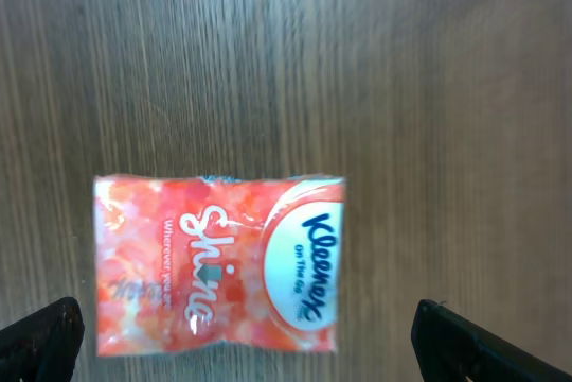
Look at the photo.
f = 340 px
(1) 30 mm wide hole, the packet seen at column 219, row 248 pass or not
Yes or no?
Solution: No
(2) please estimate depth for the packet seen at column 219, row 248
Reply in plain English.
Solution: Relative to the camera, the packet seen at column 219, row 248 sits at a depth of 9.4 cm.
